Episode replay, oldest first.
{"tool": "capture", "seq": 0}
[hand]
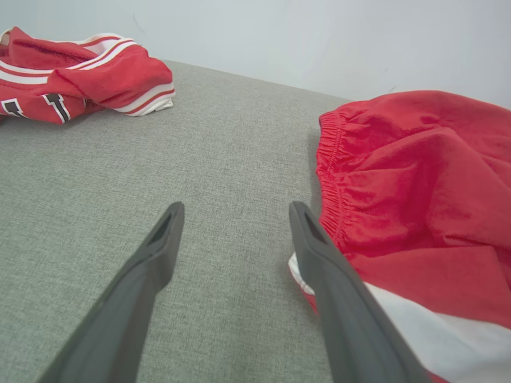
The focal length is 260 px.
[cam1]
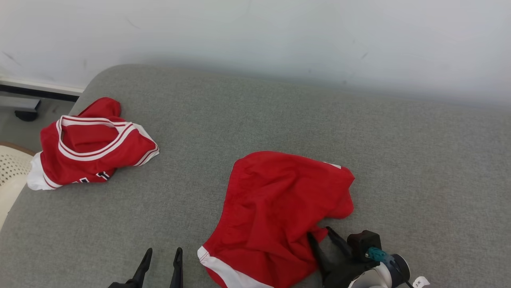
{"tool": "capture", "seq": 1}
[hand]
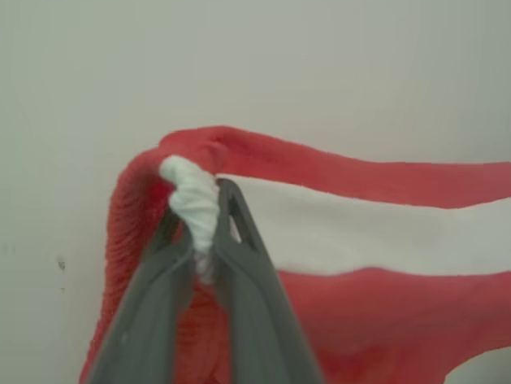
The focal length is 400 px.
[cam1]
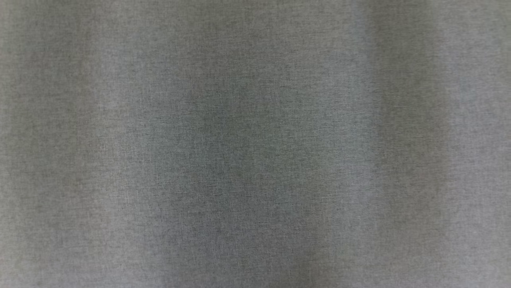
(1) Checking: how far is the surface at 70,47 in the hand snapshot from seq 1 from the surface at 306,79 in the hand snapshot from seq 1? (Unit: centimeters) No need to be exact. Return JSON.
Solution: {"result_cm": 16}
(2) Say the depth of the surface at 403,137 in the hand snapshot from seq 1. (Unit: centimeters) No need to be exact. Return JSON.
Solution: {"result_cm": 33}
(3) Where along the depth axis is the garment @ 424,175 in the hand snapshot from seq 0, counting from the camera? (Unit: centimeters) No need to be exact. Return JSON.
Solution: {"result_cm": 19}
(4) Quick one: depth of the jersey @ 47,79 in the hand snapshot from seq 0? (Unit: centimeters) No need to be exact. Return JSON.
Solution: {"result_cm": 21}
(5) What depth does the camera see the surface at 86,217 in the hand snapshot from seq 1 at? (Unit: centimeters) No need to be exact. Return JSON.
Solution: {"result_cm": 24}
